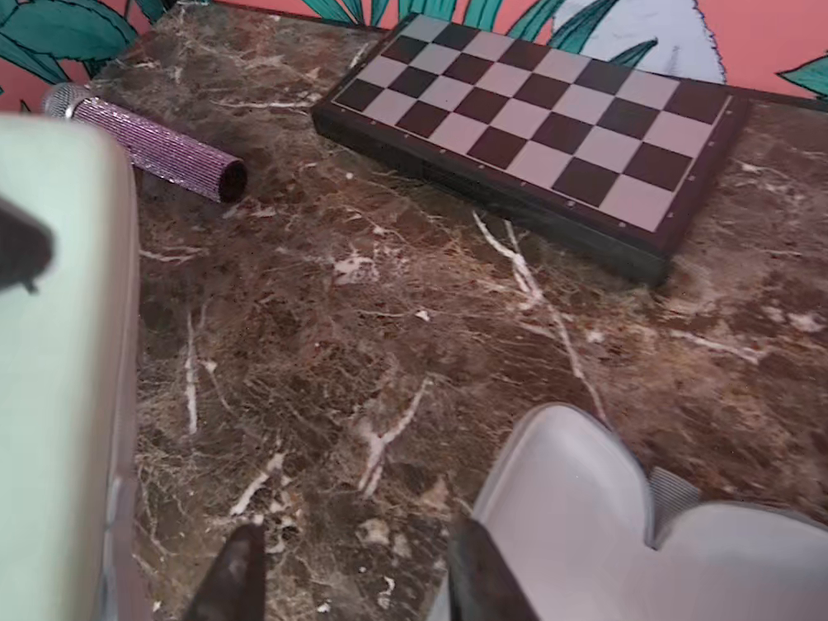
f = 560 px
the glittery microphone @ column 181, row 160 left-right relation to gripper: Left.
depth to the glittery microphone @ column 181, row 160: 445mm.
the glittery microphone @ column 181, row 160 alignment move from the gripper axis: Left by 140mm, then down by 64mm.
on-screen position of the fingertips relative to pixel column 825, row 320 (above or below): Below.
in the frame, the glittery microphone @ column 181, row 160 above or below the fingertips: Above.
